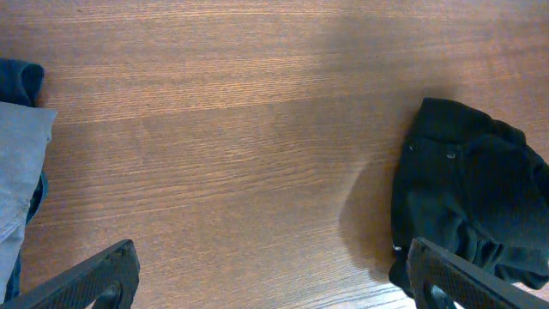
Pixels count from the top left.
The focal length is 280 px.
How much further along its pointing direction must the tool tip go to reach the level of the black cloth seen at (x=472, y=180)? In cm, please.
20

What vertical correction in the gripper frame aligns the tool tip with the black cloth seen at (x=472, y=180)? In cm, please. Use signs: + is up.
-9

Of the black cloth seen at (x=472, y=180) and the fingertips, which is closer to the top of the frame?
the black cloth seen at (x=472, y=180)

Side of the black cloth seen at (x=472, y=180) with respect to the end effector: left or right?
right

